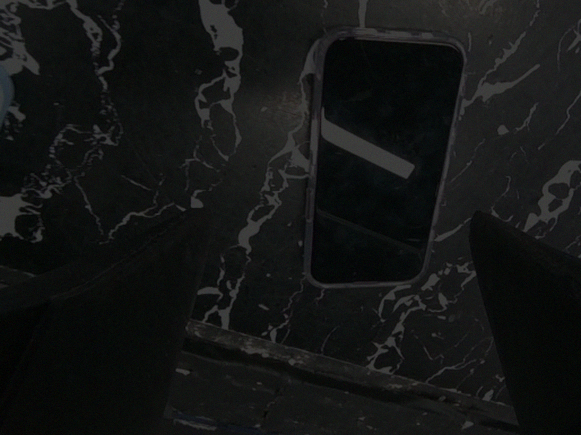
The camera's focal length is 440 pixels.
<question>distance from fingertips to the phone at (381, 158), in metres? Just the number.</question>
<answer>0.093</answer>
